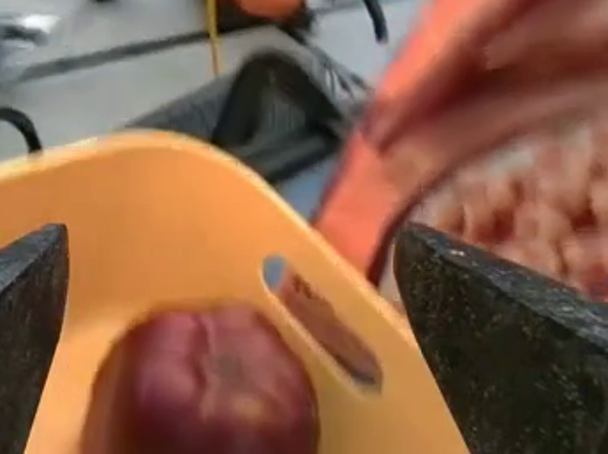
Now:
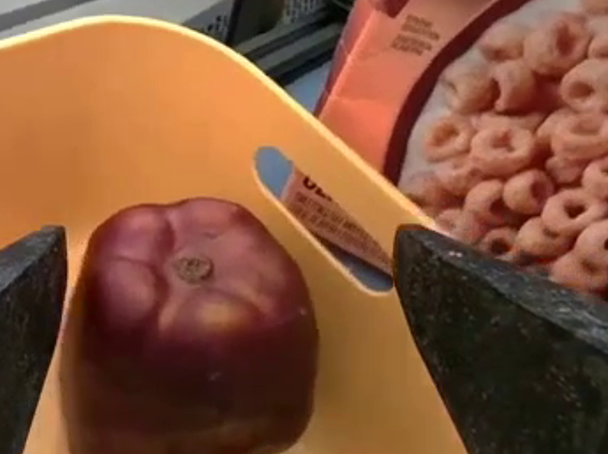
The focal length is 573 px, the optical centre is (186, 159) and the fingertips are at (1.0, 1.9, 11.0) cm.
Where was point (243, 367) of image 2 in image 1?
[267, 453]
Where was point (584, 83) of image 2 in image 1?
[532, 222]
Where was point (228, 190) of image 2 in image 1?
[237, 289]
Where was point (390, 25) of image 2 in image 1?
[379, 161]
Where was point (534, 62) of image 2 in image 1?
[494, 202]
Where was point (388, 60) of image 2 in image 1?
[376, 189]
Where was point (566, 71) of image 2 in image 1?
[518, 211]
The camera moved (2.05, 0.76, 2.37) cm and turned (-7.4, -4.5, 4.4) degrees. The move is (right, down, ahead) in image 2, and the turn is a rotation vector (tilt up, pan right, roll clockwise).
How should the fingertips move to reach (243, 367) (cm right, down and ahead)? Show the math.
Same point in image 1: (267, 453)
Lens distortion: small
Without the rotation = (267, 453) rotated by (7.4, 4.5, -4.4) degrees = (327, 360)
Parallax in x = 327 - 243 = 84 px
Pixels from centre = 327 - 186 = 141 px
Depth = (focal length · move right - pixels from centre · move ahead) / parallax = (573 · 2.05 - 141 · 2.37) / 84 = (1174.65 - 334.17) / 84 = 840.48 / 84 = 10.0 cm
Right of the camera = (x - centre x) · depth / focal length = (243 - 186) · 10.0 / 573 = 1.0 cm
Down from the camera = (y - centre y) · depth / focal length = (367 - 159) · 10.0 / 573 = 3.6 cm
From the fingertips = (right, down, depth) - fingertips = (1.0, 3.6, 10.0) - (1.0, 1.9, 11.0) = (0.0, 1.7, -1.0) cm
Would the fingertips close on that exact spot? maybe
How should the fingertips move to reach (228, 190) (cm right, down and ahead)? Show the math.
Same point in image 1: (237, 289)
Lens distortion: small
Without the rotation = (237, 289) rotated by (7.4, 4.5, -4.4) degrees = (288, 208)
Parallax in x = 288 - 228 = 60 px
Pixels from centre = 288 - 186 = 102 px
Depth = (focal length · move right - pixels from centre · move ahead) / parallax = (573 · 2.05 - 102 · 2.37) / 60 = (1174.65 - 241.74) / 60 = 932.91 / 60 = 15.5 cm
Right of the camera = (x - centre x) · depth / focal length = (228 - 186) · 15.5 / 573 = 1.1 cm
Down from the camera = (y - centre y) · depth / focal length = (190 - 159) · 15.5 / 573 = 0.8 cm
From the fingertips = (right, down, depth) - fingertips = (1.1, 0.8, 15.5) - (1.0, 1.9, 11.0) = (0.1, -1.1, 4.5) cm
Would the fingertips close on that exact spot? no
